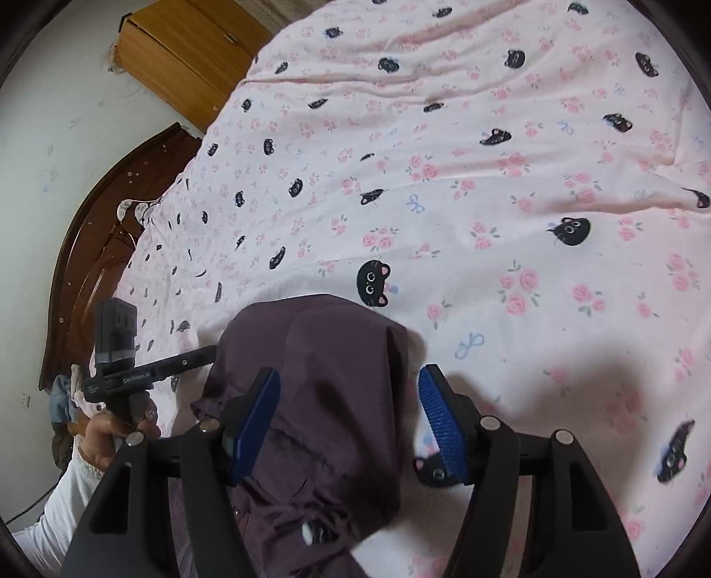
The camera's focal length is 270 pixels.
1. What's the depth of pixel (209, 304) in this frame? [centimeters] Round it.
about 39 centimeters
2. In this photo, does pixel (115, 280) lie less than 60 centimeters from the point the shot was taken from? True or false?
false
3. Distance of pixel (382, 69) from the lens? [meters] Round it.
about 0.28 meters
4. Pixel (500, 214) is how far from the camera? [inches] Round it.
about 6 inches
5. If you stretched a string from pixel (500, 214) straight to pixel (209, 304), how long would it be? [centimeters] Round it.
about 40 centimeters
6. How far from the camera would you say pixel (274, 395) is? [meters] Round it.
about 0.11 meters
